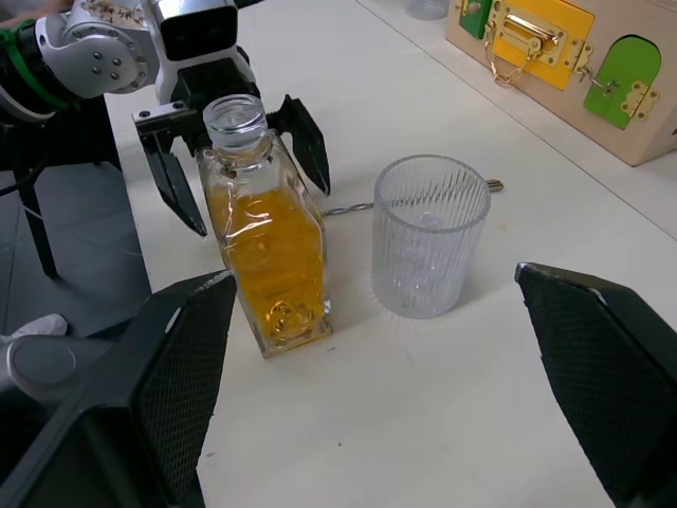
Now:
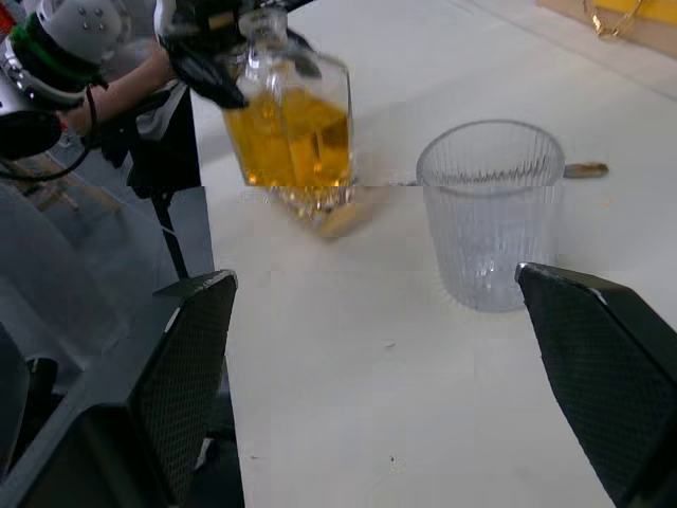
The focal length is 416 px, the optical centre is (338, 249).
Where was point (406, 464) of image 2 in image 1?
[352, 453]
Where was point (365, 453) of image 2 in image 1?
[314, 447]
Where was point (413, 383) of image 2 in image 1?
[353, 382]
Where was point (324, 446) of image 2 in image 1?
[275, 443]
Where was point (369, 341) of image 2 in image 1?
[311, 344]
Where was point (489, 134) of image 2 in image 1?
[427, 167]
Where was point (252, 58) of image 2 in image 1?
moved
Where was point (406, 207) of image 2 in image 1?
[338, 218]
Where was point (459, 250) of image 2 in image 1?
[401, 266]
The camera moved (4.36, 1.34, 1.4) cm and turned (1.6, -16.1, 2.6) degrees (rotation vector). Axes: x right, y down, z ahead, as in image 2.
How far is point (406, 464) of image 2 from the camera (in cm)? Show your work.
Same point in image 1: (352, 453)
Lens distortion: small
Corrected for the turn = (352, 453) rotated by (-1.6, 16.1, -2.6) degrees = (485, 476)
Shift in x = 485 - 406 = 79 px
Pixels from centre = 485 - 338 = 147 px
Depth = (focal length × move right - pixels from centre × move ahead) / shift = (416 × 4.36 - 147 × 1.4) / 79 = (1813.76 - 205.8) / 79 = 1607.96 / 79 = 20.4 cm
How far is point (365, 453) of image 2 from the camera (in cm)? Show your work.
Same point in image 1: (314, 447)
Lens distortion: small
Corrected for the turn = (314, 447) rotated by (-1.6, 16.1, -2.6) degrees = (443, 465)
Shift in x = 443 - 365 = 78 px
Pixels from centre = 443 - 338 = 105 px
Depth = (focal length × move right - pixels from centre × move ahead) / shift = (416 × 4.36 - 105 × 1.4) / 78 = (1813.76 - 147) / 78 = 1666.76 / 78 = 21.4 cm
